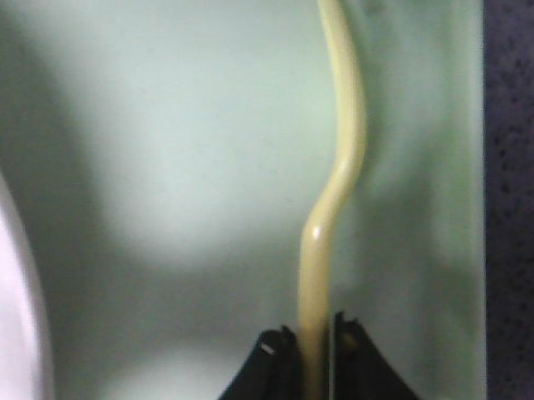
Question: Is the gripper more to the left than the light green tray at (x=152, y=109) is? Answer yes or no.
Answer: no

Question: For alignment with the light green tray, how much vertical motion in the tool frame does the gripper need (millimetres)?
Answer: 51mm up

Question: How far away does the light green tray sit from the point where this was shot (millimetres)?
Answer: 126mm

